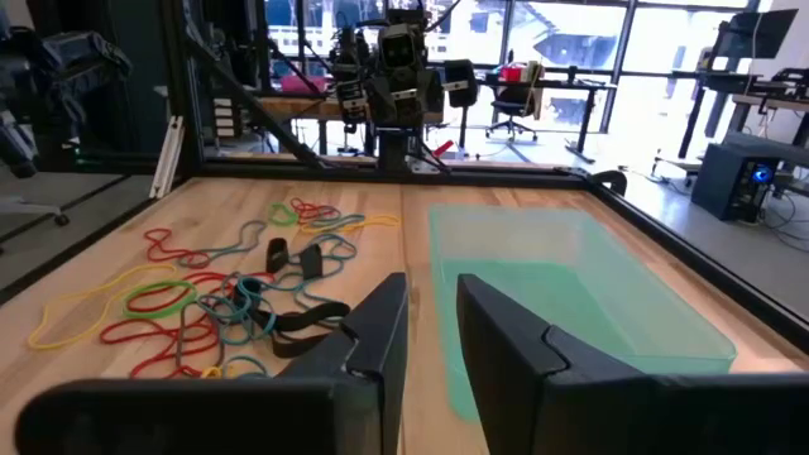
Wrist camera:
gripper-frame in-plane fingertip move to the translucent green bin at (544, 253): 6.3 inches to the right, 5.9 inches down.
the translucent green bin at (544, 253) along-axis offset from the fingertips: 14.1 inches.
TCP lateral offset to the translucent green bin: 6.3 inches to the right.
